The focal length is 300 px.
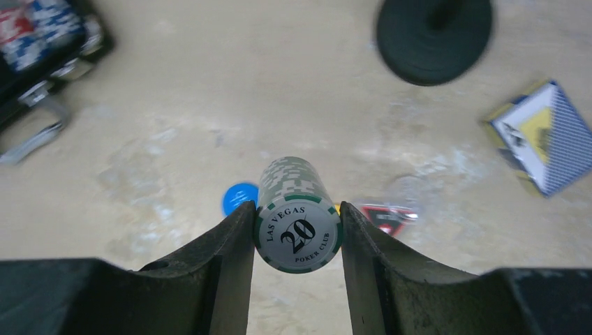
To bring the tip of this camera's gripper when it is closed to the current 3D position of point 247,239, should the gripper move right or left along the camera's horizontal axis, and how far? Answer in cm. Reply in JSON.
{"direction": "left", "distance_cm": 1.9}

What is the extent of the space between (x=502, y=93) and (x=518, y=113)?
0.101 feet

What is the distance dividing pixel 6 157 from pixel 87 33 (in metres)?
0.186

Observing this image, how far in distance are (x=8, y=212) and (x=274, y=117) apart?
0.354 metres

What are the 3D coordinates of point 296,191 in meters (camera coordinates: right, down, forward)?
(-0.002, 0.009, 0.134)

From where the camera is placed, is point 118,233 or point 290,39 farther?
point 118,233

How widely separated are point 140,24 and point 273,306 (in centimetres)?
34.6

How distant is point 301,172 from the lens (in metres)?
0.168

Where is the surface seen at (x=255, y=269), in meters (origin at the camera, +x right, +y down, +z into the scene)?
(-0.052, 0.110, 0.342)

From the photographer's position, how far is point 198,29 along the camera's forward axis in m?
0.320

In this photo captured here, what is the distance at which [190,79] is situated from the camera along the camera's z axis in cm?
32.7

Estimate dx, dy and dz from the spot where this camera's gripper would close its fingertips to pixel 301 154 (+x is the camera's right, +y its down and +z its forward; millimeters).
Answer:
(2, -44, 174)

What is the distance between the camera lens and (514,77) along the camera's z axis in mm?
291

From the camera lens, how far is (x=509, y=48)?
0.289 metres

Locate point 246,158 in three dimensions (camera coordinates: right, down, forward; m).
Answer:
(-0.060, -0.014, 0.329)

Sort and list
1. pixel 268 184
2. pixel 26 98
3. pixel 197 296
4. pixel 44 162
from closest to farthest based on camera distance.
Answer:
1. pixel 197 296
2. pixel 268 184
3. pixel 26 98
4. pixel 44 162

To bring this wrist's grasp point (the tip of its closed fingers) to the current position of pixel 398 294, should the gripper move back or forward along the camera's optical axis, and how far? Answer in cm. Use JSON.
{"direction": "back", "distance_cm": 8.4}

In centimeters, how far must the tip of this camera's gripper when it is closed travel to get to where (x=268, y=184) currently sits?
2.9

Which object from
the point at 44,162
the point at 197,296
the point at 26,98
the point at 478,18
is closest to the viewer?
the point at 197,296

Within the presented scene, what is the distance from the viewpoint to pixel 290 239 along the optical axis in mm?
136

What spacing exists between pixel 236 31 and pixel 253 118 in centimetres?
9.1

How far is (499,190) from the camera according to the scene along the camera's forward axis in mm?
303

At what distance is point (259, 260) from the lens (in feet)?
1.118

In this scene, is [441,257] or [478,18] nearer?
[478,18]

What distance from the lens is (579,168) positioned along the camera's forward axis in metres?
0.273

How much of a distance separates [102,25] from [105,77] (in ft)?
0.185

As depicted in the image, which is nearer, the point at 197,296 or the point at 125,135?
the point at 197,296
